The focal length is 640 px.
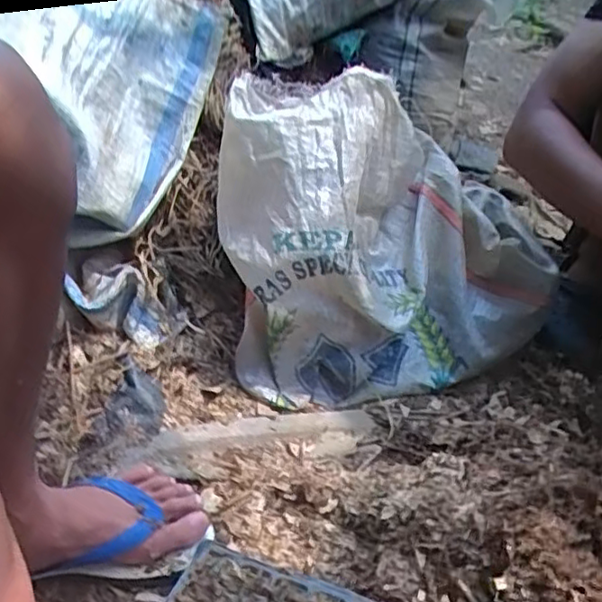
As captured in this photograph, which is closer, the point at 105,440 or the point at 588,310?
the point at 105,440

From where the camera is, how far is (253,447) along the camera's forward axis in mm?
780

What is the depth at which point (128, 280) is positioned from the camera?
0.87 metres

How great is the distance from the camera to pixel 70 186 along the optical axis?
1.303ft

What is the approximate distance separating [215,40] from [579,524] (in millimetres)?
858

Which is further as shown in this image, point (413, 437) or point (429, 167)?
point (429, 167)

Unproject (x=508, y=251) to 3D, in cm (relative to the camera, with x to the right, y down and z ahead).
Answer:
(29.0, -6.9, 90.0)

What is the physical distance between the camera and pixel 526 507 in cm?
58.5

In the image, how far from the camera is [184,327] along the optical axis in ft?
2.85

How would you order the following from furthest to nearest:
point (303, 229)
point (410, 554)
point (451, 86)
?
point (451, 86) → point (303, 229) → point (410, 554)

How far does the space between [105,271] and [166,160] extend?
189 mm

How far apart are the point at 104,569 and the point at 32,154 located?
44.3 cm

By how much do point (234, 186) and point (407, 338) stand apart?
0.31 metres

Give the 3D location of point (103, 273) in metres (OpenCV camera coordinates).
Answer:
(-0.269, -0.037, 0.874)

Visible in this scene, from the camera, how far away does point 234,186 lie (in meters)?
0.85

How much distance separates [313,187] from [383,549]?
1.412 ft

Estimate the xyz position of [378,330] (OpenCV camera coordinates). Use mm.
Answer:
(100, 38, 831)

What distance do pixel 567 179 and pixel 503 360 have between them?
10.59 inches

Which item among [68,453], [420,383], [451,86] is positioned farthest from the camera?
[451,86]

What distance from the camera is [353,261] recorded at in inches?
32.16

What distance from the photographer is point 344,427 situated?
0.82 metres

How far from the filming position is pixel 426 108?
1384 millimetres

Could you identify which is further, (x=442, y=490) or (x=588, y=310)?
(x=588, y=310)
